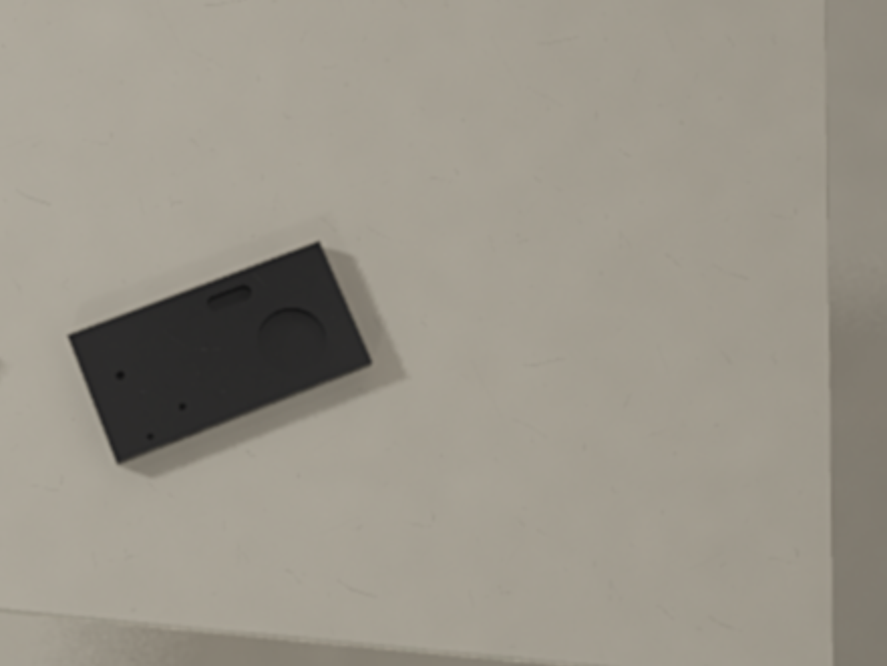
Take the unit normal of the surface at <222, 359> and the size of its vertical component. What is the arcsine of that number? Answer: 90 deg
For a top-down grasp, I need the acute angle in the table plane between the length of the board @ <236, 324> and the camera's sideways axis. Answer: 24 deg
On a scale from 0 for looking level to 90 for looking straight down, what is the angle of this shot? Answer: 72 deg
